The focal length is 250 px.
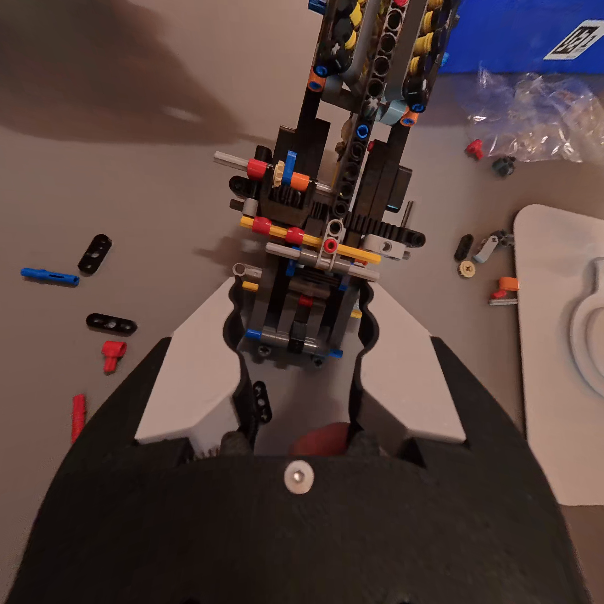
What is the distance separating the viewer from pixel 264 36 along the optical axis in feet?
0.636

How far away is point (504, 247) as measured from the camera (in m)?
0.205

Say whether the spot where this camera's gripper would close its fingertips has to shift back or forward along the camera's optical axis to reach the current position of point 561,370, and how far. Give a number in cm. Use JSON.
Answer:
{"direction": "forward", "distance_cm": 4.0}

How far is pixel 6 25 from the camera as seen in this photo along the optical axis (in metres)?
0.156

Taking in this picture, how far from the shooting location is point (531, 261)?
0.673 feet

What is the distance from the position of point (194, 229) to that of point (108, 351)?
0.083m

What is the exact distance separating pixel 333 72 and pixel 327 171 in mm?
78

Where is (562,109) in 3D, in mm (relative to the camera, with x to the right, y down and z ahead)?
(234, -173, 228)

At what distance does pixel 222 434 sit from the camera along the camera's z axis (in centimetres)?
6.8

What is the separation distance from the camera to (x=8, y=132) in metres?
0.146

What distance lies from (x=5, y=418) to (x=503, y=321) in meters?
0.310

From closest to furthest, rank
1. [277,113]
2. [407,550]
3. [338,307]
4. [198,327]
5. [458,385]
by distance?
[407,550]
[458,385]
[198,327]
[338,307]
[277,113]

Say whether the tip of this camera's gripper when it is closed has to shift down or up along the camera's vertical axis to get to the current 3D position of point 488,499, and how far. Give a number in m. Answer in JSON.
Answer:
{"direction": "down", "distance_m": 0.054}

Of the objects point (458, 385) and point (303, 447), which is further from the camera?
point (303, 447)

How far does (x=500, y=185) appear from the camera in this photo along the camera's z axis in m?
0.217

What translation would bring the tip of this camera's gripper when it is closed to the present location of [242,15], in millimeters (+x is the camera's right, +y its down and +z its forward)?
(-46, -204, 41)

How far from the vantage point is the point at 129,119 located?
0.162m

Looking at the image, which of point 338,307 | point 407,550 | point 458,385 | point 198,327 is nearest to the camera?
point 407,550

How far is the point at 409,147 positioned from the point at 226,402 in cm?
23.0

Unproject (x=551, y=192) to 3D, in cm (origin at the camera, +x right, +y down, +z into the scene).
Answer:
(22.4, -9.8, 22.8)

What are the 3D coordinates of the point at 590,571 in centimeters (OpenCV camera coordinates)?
(19.7, 18.4, 17.3)

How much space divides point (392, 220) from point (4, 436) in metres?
0.255

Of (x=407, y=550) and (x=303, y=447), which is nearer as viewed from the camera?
(x=407, y=550)

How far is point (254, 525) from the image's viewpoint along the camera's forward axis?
0.043 metres

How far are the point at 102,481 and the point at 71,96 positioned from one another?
8.66 inches

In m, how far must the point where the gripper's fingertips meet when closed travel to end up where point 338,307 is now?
0.030

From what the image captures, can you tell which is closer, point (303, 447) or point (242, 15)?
point (303, 447)
